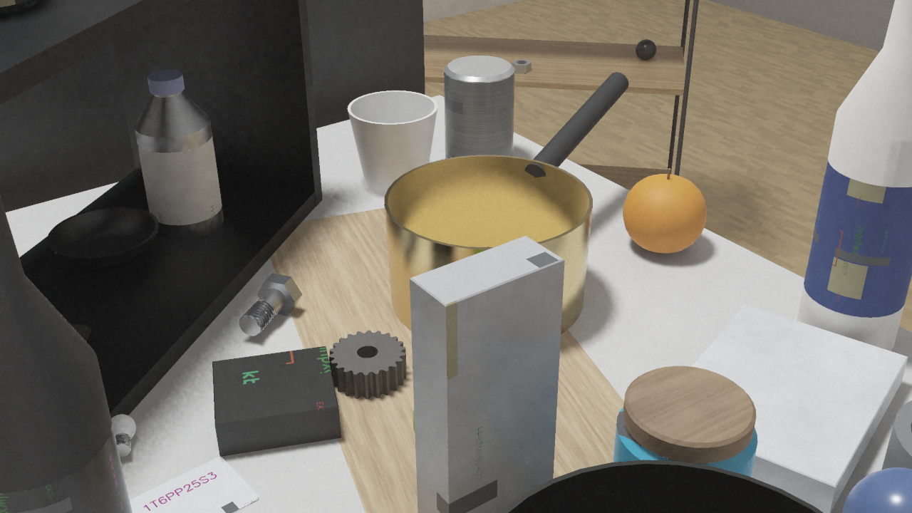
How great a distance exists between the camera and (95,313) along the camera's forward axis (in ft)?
2.727

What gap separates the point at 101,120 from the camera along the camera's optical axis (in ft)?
3.596

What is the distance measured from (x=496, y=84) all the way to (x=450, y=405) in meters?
0.533

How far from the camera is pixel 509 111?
3.496 ft

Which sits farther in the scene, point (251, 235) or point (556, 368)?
point (251, 235)

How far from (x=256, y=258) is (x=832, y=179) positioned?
0.488 metres

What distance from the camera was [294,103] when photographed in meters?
0.976

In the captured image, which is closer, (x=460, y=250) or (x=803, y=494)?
(x=803, y=494)

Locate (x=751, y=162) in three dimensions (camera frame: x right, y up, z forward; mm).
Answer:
(831, 263, 2865)

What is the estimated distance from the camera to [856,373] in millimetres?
738

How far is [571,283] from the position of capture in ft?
2.661

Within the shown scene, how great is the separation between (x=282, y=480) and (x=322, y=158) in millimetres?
517

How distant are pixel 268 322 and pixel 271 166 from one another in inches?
9.48

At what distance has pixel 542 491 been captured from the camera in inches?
20.06

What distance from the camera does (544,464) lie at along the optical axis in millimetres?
650

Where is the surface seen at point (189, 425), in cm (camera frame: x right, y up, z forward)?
(-19.1, -12.2, 73.3)

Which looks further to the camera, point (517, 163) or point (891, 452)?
point (517, 163)
